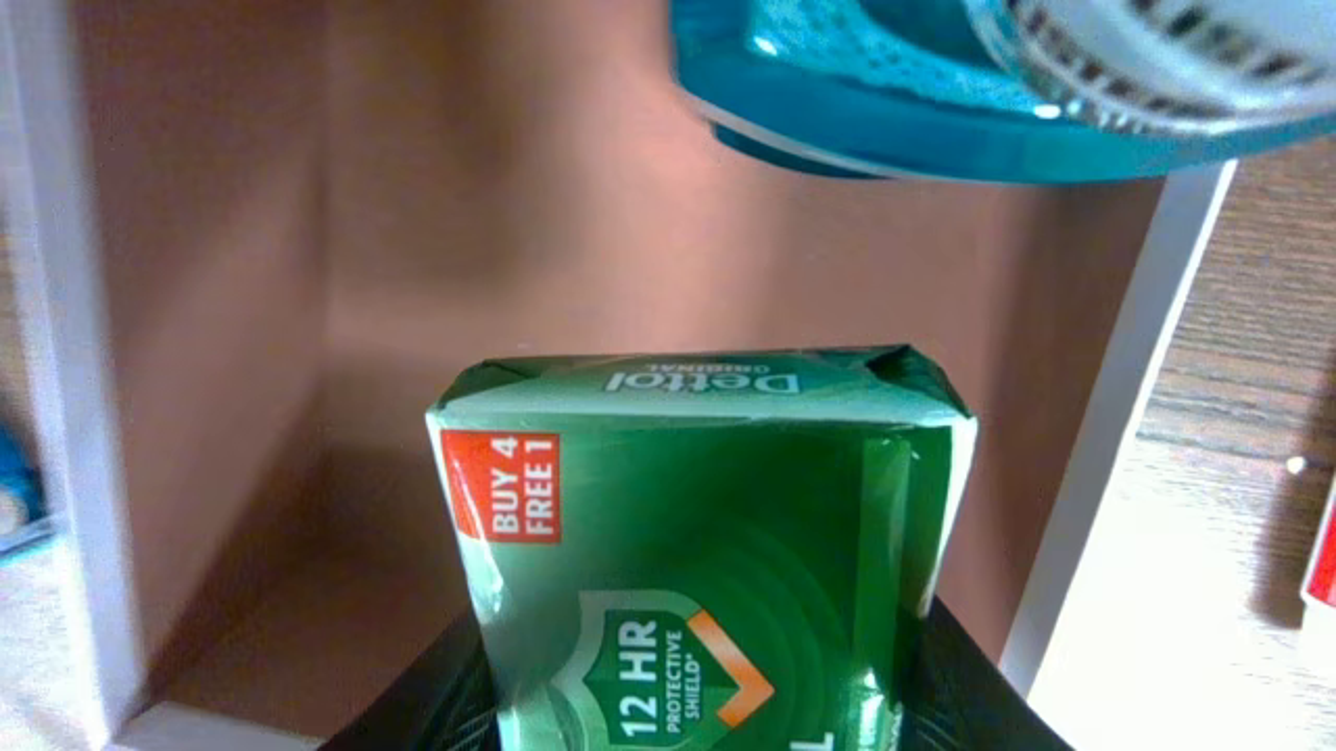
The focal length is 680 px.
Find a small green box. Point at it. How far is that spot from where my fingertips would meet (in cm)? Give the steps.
Where the fingertips would meet: pixel (660, 621), depth: about 9.5 cm
Small green box: pixel (702, 497), depth: about 6.3 cm
Forward = object depth - fingertip depth = 6.3 - 9.5 = -3.2 cm
Right of the fingertips: about 0.4 cm
Down from the fingertips: about -2.3 cm
Distance = sqrt(forward^2 + right^2 + down^2) = sqrt((-3.2)^2 + 0.4^2 + (-2.3)^2) = 4.0 cm
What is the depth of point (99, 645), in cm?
15.1
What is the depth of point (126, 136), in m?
0.135
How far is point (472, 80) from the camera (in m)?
0.194
